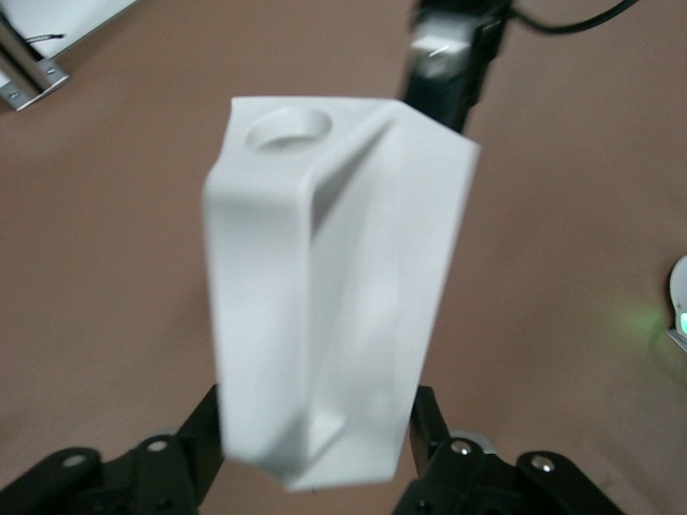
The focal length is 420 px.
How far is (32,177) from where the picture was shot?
0.556 m

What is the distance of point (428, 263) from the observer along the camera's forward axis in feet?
0.547

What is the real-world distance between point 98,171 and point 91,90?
0.121 m

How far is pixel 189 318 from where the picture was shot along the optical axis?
565 mm

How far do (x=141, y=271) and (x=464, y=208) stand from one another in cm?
49.1

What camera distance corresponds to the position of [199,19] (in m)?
0.637

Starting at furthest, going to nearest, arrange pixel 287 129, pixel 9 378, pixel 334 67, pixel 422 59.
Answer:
pixel 334 67 → pixel 9 378 → pixel 422 59 → pixel 287 129

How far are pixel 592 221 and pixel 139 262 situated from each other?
0.725 m

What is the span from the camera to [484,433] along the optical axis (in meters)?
0.617

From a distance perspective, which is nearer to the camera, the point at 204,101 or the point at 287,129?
the point at 287,129

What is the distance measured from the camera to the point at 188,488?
0.088 metres

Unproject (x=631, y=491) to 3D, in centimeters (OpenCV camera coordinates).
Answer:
(44.6, 36.0, 64.7)

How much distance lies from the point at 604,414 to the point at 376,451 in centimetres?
65.9

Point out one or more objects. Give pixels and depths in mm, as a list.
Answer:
- cup (333, 290): 153 mm

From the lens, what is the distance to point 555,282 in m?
0.680

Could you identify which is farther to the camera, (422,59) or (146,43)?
(146,43)

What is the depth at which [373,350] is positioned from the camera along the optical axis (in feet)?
0.507

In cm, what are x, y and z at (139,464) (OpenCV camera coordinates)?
(-5.3, 5.2, 10.5)
